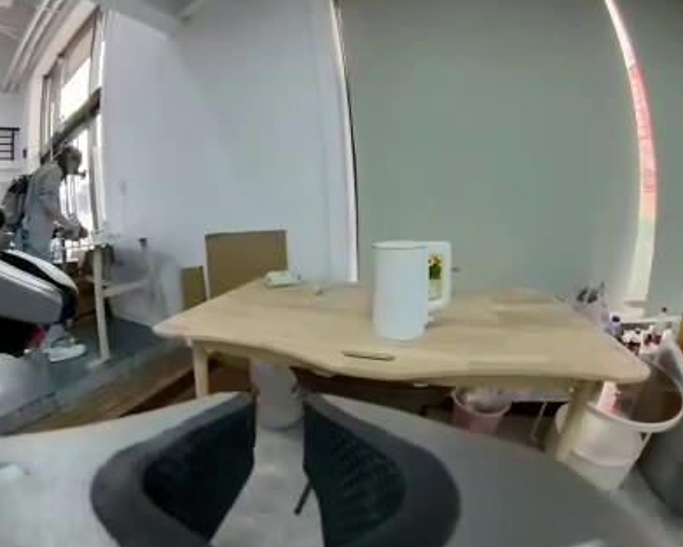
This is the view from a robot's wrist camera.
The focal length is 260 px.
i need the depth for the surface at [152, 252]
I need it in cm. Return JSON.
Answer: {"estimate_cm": 179.5}
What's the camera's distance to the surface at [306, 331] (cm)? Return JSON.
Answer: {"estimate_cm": 76.6}
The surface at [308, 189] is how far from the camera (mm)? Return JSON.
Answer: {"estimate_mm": 1385}
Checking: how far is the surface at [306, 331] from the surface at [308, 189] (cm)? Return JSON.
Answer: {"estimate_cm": 88.5}
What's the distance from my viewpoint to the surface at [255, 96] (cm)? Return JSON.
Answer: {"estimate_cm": 134.0}
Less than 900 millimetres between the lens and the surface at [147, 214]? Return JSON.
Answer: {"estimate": false}
